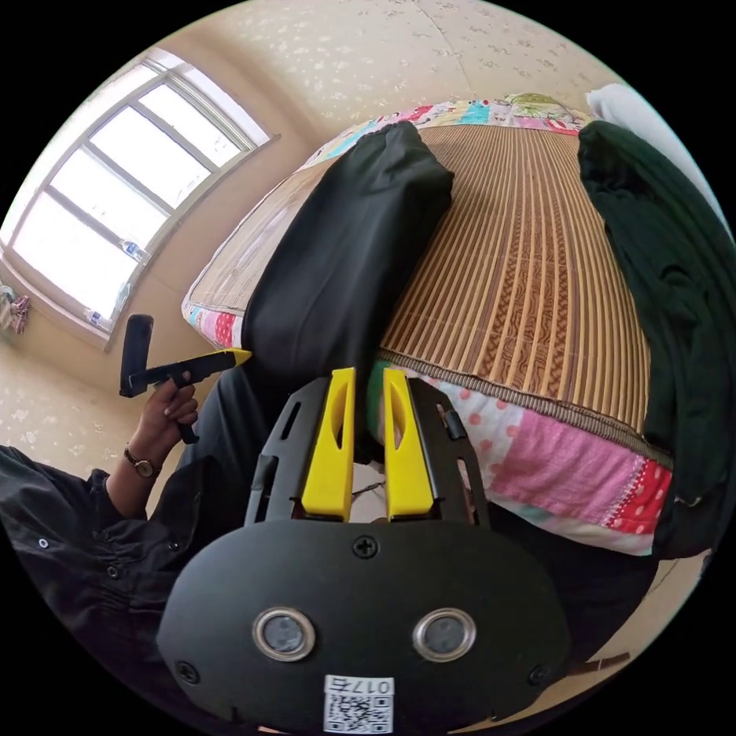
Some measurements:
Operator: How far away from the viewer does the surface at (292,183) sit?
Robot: ~0.748 m
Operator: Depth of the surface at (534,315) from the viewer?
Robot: ~0.158 m
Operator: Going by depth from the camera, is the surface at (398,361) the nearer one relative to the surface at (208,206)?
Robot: yes
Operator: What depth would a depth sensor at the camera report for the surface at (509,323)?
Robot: ~0.168 m
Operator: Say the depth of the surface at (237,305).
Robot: ~0.406 m
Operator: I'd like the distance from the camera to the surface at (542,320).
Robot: ~0.153 m
